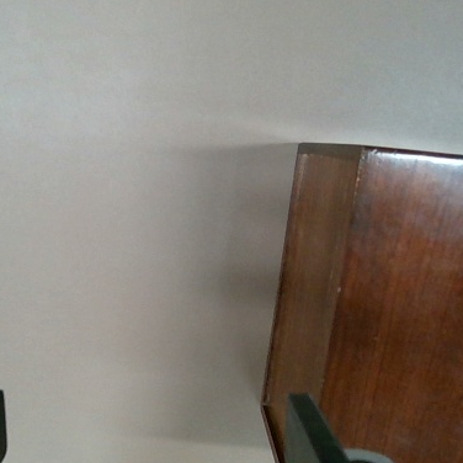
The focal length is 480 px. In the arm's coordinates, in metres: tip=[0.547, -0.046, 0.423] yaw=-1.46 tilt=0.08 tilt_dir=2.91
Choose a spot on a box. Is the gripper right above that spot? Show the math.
Box: pixel (442, 331)
Going straight down, the gripper lands at: (176, 230)
Error right in the picture ≈ 0.220 m
Error up in the picture ≈ -0.054 m
Picture right, in the arm's axes = (cos(yaw), sin(yaw)) = (cos(-1.46), sin(-1.46)) = (0.111, -0.994)
Picture up, in the arm's axes = (-sin(yaw), cos(yaw)) = (0.994, 0.111)
Move = error right × picture right + error up × picture up = 0.220 × (0.111, -0.994) + (-0.054) × (0.994, 0.111) = (-0.029, -0.225) m
New position = tip + move = (0.547, -0.046) + (-0.029, -0.225) = (0.518, -0.271) m
Length of the move = √((-0.029)² + (-0.225)²) = 0.227 m
Lined up (within 0.02 m)? 0.227 ≥ 0.02, so no
